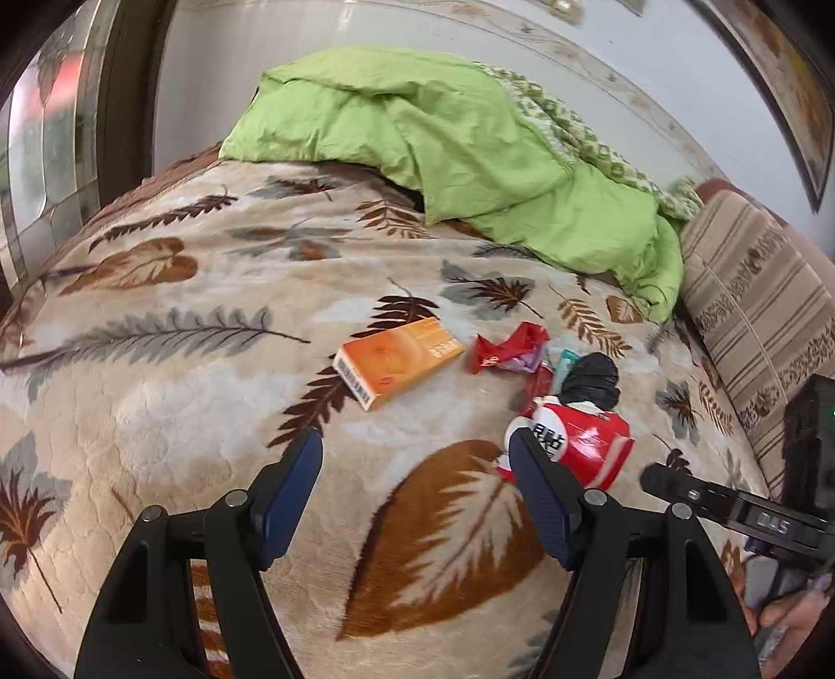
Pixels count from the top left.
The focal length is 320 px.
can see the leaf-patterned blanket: Yes
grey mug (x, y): No grey mug in view
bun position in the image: No bun in view
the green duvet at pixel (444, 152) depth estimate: 45.7 cm
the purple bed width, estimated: Not visible
